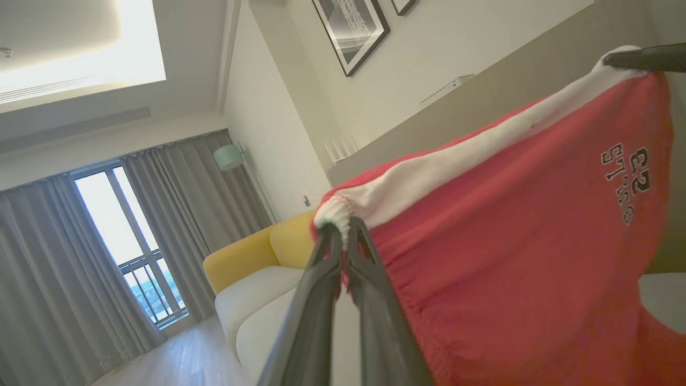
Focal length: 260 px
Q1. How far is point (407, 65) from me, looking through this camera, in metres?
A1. roughly 1.331 m

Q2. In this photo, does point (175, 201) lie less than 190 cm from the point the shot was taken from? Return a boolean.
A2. false

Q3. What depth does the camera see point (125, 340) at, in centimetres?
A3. roughly 260.3 cm

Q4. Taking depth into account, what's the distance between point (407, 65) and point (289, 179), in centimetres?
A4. roughly 142.0 cm

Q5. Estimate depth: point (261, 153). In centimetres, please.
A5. roughly 271.5 cm

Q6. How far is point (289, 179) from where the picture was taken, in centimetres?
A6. roughly 238.5 cm

